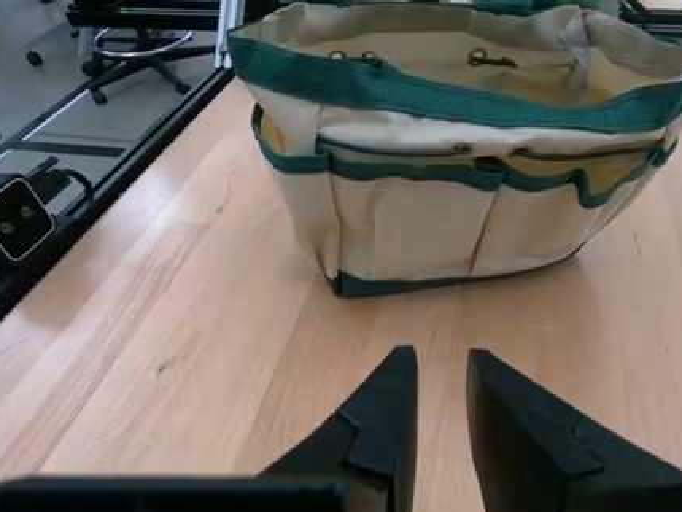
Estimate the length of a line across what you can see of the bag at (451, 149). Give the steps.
Actual size ≈ 20.5 cm
Edges: (263, 149), (671, 149)
Size in pixels = 671 − 263 = 408 px
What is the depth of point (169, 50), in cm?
247.7
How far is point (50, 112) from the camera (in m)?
2.312
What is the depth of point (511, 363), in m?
0.282
